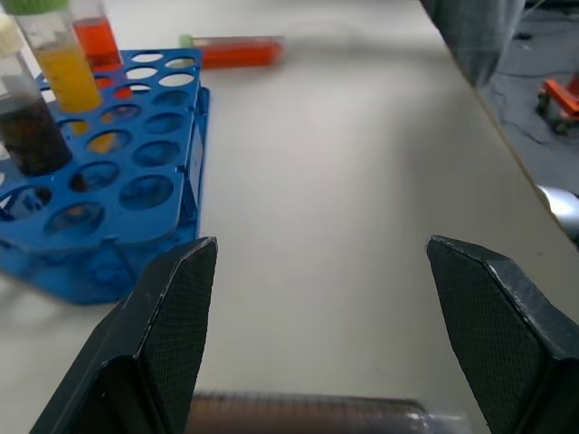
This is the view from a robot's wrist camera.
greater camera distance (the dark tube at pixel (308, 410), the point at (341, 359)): The point at (341, 359).
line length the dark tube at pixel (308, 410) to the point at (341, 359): 4 cm.
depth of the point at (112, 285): 19 cm.
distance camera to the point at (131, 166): 21 cm.
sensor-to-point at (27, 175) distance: 20 cm.
